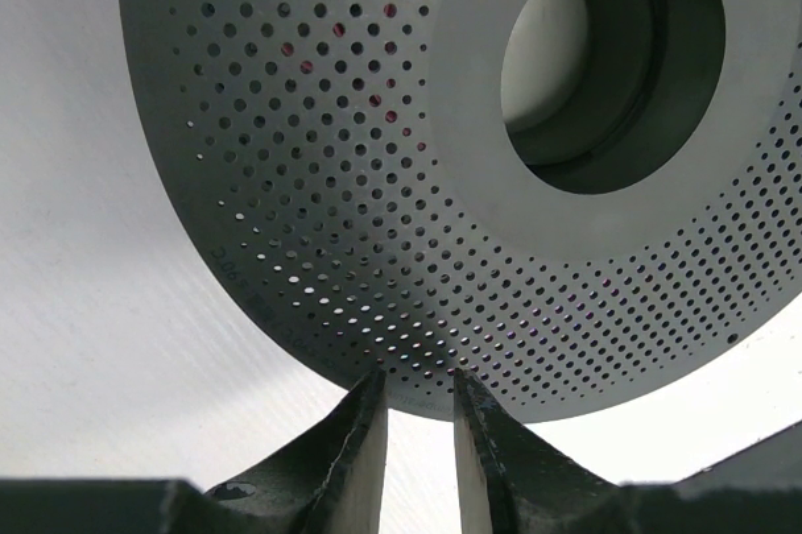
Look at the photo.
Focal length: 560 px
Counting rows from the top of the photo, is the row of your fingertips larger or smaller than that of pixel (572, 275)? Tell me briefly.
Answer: The row number is larger for the fingertips.
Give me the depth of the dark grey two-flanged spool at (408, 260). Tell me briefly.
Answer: The dark grey two-flanged spool at (408, 260) lies at roughly 14.2 cm from the camera.
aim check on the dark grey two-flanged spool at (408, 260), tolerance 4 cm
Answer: Yes
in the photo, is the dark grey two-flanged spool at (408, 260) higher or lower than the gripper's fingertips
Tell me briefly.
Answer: In the photo, the dark grey two-flanged spool at (408, 260) appears higher than the gripper's fingertips.
